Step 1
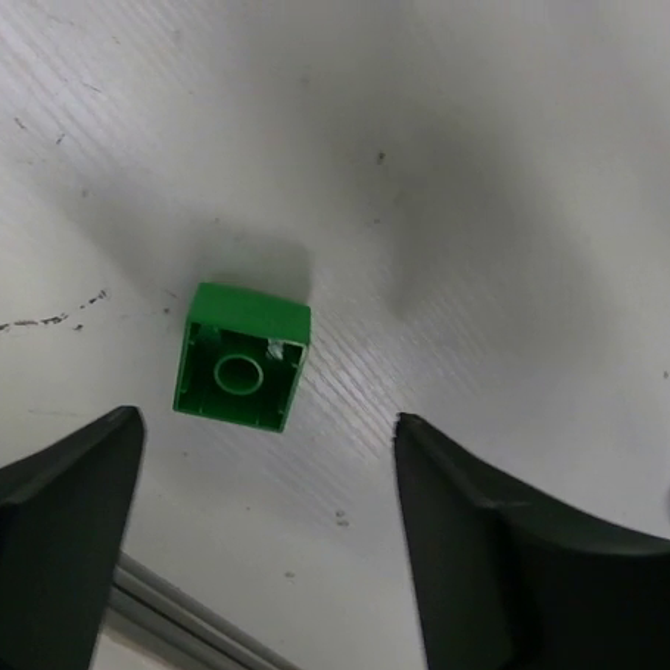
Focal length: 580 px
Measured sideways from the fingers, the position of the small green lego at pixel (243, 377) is 0.2in to the left.
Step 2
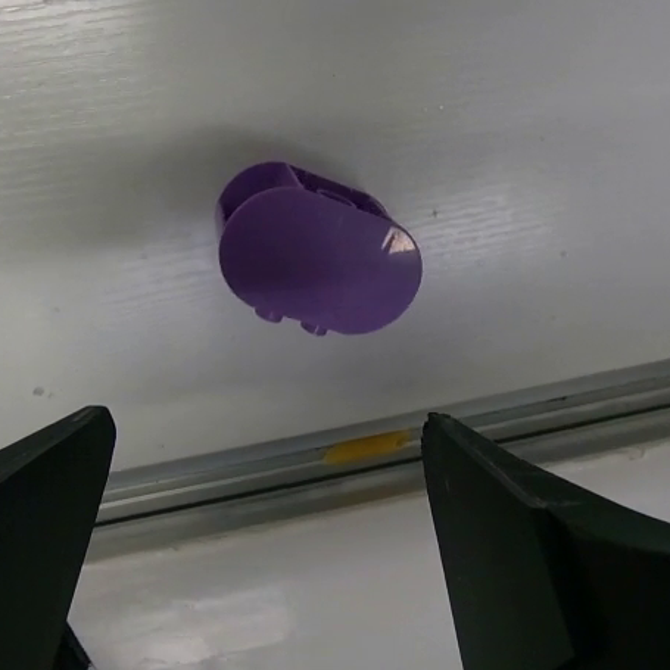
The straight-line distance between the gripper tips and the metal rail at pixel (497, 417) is 5.8in.
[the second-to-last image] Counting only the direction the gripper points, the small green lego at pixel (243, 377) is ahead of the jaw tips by 0.5in.
